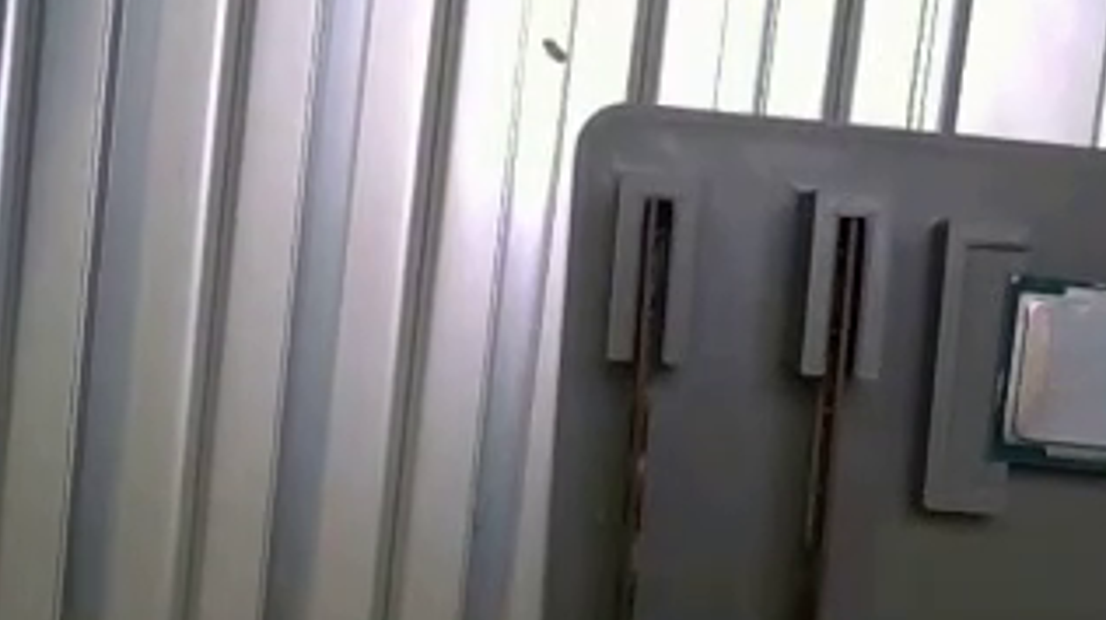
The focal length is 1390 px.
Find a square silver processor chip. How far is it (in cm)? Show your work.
Position in the image: (1093, 348)
Edges: (1079, 460), (1100, 290)
Size in the image = sqrt((1100 - 1079)**2 + (460 - 290)**2) = 171 px
True size ~ 3.4 cm
Distance = focal length * true size / size in the image = 1390 * 3.4 / 171 = 27.6 cm
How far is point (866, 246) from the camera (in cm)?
25.6
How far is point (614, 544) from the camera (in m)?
0.278
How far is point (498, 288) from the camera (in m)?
0.279
